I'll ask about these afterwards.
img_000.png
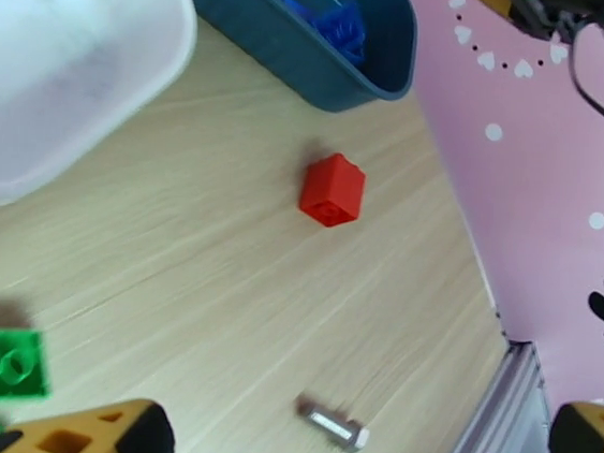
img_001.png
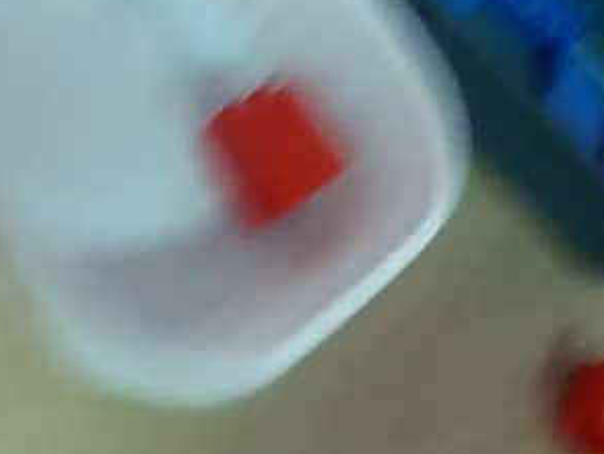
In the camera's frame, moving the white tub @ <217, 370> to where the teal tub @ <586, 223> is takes 0.161 metres to the right, 0.054 metres up and 0.148 metres forward.
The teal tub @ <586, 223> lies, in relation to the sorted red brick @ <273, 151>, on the right side of it in the image.
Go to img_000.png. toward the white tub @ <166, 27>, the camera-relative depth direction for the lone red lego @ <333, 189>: closer
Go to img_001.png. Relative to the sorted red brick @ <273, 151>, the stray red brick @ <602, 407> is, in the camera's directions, 0.147 metres to the right, 0.099 metres down and 0.062 metres forward.
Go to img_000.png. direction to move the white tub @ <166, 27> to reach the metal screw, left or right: right
